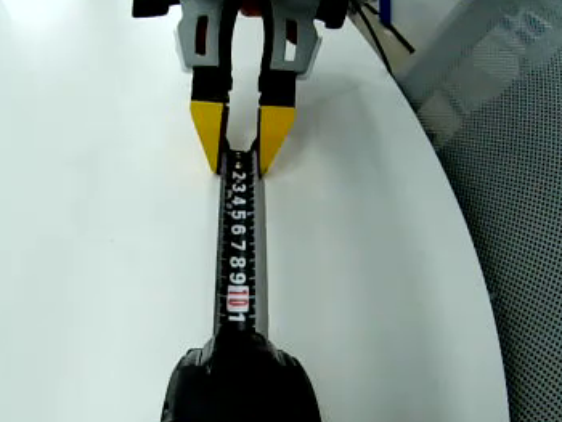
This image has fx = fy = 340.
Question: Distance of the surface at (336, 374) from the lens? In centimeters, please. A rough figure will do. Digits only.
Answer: 16

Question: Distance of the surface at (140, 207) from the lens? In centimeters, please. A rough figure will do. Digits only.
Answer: 20

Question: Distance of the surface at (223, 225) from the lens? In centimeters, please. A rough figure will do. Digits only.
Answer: 19

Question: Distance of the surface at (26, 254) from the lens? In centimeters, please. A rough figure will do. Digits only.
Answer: 17

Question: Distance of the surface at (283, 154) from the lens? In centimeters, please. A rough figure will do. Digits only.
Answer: 25

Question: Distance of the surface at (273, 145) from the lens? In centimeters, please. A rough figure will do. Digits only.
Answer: 21

